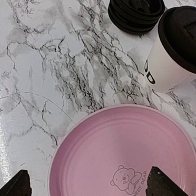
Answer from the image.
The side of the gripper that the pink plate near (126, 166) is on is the right.
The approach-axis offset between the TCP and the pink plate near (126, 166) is 94 millimetres.
